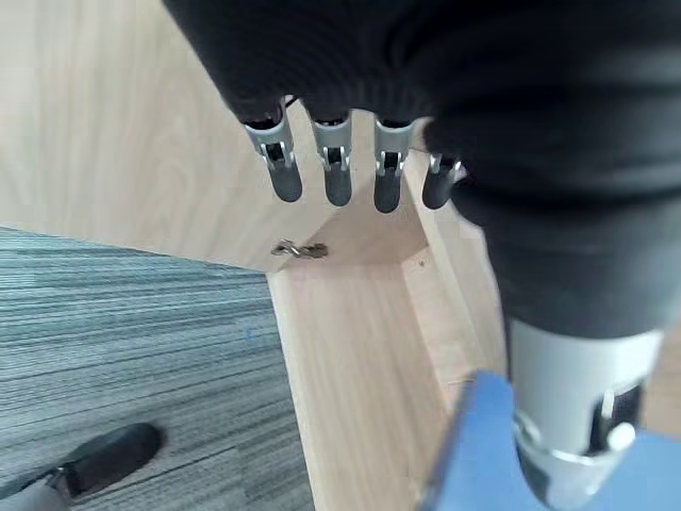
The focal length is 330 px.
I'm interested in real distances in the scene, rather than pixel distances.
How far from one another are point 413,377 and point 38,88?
63.2 cm

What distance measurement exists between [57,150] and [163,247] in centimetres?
20.3

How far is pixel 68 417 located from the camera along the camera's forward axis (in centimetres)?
42.0

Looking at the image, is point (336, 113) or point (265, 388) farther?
point (265, 388)

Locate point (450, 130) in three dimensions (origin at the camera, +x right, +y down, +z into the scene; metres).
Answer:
(0.019, -0.026, 0.061)

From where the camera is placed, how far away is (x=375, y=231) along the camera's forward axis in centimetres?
53.3

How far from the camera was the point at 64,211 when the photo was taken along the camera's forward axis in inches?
15.00

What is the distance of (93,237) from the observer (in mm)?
442

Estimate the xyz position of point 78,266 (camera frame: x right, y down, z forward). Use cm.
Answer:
(-38.3, -1.2, 47.4)

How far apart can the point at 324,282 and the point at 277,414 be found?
237 mm

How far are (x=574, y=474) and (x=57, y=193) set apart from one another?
467mm

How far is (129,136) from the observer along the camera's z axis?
0.952 ft

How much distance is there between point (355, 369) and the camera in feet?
1.916

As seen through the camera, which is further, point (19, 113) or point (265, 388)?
point (265, 388)

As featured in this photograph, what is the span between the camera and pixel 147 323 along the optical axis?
1.643 feet

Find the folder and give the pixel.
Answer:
(479,448)

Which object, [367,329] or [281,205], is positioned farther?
[367,329]

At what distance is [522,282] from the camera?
0.065m
